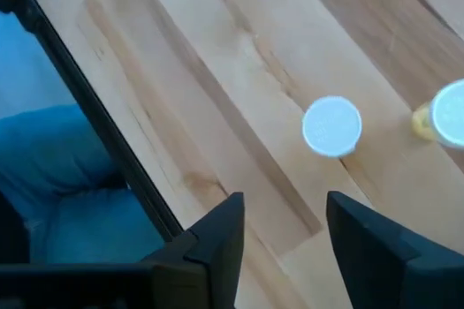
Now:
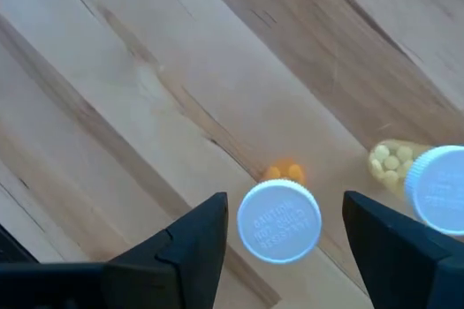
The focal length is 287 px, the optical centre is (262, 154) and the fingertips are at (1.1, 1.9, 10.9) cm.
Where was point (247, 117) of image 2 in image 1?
[317, 76]
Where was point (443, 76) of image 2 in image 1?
out of view
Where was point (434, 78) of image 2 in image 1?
out of view
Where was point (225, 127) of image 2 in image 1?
[298, 82]
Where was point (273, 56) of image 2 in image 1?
[343, 31]
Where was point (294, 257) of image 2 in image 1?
[338, 152]
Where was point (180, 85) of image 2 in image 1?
[269, 49]
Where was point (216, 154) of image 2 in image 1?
[289, 105]
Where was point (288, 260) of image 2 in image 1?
[333, 153]
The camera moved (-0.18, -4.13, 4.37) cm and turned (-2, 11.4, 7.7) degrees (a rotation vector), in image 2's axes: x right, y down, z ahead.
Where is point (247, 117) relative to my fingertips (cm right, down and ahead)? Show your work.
Match in image 1: (317, 76)
Lens distortion: small
Corrected for the turn = (317, 76) rotated by (2, -11.4, -7.7) degrees = (248, 63)
Parallax in y = 63 - 117 = -54 px
Pixels from centre = 63 - 154 = -91 px
Depth = (focal length · move down - pixels from centre · move ahead) / parallax = (287 · (-4.13) - (-91) · 4.37) / (-54) = (-1185.31 - (-397.67)) / (-54) = -787.64 / (-54) = 14.6 cm
Right of the camera = (x - centre x) · depth / focal length = (247 - 262) · 14.6 / 287 = -0.8 cm
Down from the camera = (y - centre y) · depth / focal length = (117 - 154) · 14.6 / 287 = -1.9 cm
From the fingertips = (right, down, depth) - fingertips = (-0.8, -1.9, 14.6) - (1.1, 1.9, 10.9) = (-1.9, -3.8, 3.7) cm
Between the fingers? no
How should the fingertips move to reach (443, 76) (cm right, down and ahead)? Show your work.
Match in image 1: out of view, so can't triangulate
Depth by eye ≈ 13.8 cm
Right of the camera = (x - centre x) · depth / focal length = (443 - 262) · 13.8 / 287 = 8.7 cm
Down from the camera = (y - centre y) · depth / focal length = (76 - 154) · 13.8 / 287 = -3.8 cm
From the fingertips = (right, down, depth) - fingertips = (8.7, -3.8, 13.8) - (1.1, 1.9, 10.9) = (7.6, -5.7, 2.9) cm
Between the fingers? no
